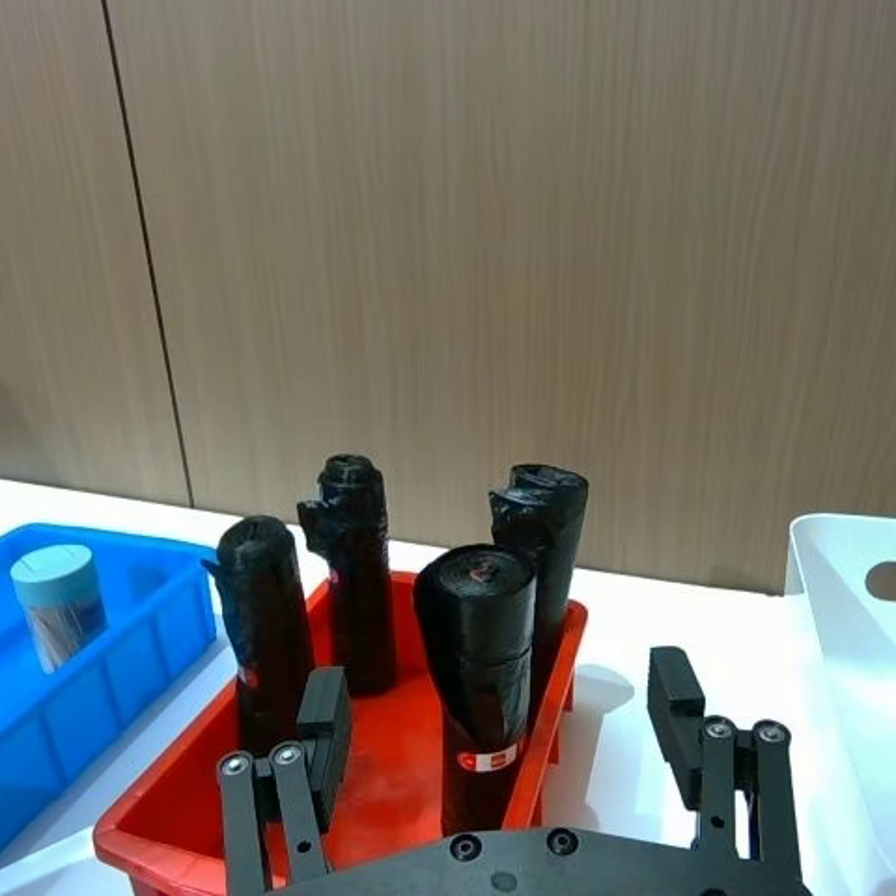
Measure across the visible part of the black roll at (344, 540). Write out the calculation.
Physical span: about 16.2 cm
Opposite edges: (336, 456), (361, 695)
Apparent span = sqrt((361 - 336)^2 + (695 - 456)^2) = 240 px
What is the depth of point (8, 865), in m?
0.377
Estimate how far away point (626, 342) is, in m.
0.568
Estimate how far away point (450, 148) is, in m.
0.558
